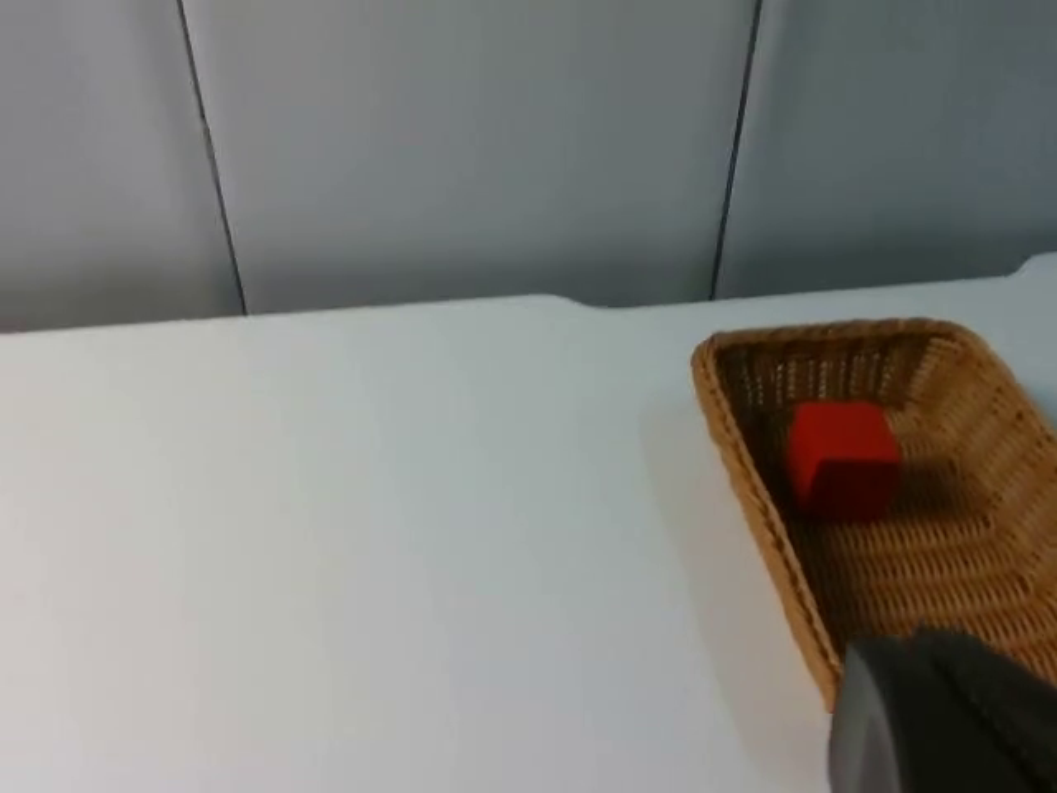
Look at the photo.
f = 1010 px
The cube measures 6.5 cm across.
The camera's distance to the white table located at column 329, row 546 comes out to 61.0 cm.
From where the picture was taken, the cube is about 58.4 cm away.
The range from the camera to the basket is 59.1 cm.
